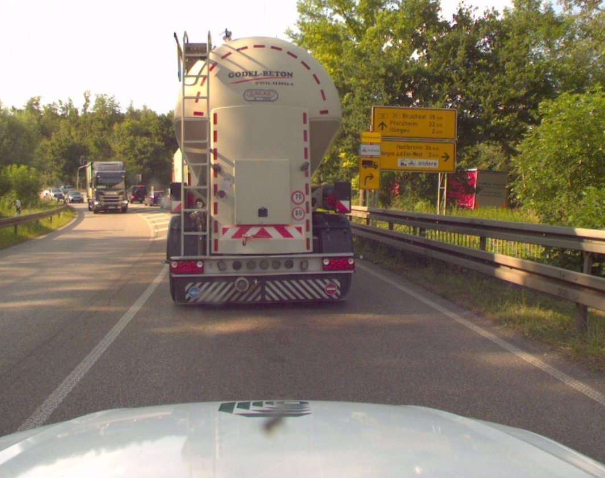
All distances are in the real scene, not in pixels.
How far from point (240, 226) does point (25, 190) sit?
3282cm

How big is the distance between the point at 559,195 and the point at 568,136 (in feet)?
6.24

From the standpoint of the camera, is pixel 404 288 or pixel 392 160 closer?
pixel 404 288

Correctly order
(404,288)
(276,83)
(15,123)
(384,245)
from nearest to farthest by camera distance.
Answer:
(276,83)
(404,288)
(384,245)
(15,123)

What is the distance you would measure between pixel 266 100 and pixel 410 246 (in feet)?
15.4

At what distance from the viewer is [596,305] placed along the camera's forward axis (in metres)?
5.55

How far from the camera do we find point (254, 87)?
732cm

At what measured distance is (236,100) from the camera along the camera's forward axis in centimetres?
736

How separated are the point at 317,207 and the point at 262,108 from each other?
1848 millimetres

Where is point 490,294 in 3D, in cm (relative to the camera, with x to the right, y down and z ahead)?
(257, 74, 804)

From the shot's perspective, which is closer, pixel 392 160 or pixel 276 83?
pixel 276 83

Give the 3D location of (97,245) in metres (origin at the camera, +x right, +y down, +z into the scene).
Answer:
(-6.37, 0.16, 16.54)

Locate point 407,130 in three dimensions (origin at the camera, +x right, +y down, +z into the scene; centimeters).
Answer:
(331, -348, 1783)

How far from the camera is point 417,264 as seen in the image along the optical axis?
11.1 m

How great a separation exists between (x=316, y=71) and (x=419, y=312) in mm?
3545

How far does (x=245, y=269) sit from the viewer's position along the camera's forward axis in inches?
290

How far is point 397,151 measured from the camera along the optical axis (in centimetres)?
1783

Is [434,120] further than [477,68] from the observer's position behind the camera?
No

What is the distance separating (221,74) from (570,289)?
495 centimetres

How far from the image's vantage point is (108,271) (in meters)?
10.8

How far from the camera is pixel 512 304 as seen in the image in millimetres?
7430

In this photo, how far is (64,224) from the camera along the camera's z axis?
27.7 meters

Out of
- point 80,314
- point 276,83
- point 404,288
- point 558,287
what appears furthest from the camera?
point 404,288
